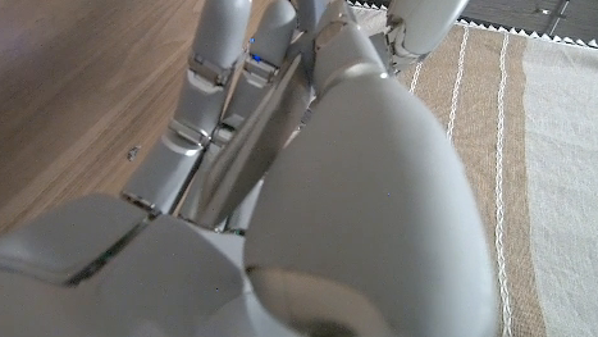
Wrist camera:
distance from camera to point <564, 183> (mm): 628
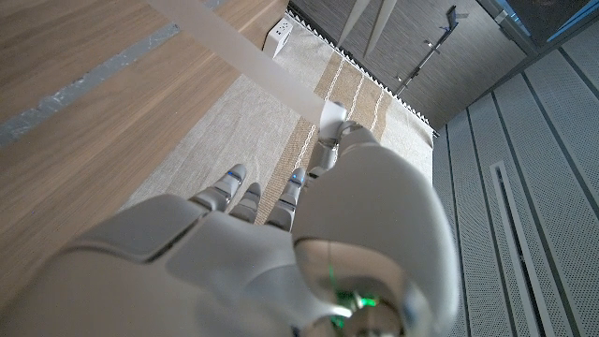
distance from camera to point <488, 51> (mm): 1692
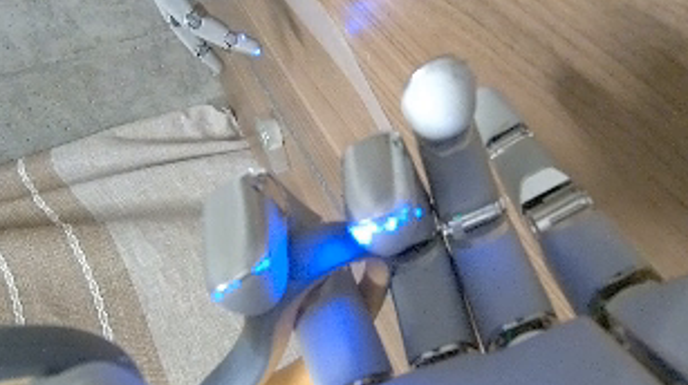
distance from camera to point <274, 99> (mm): 677
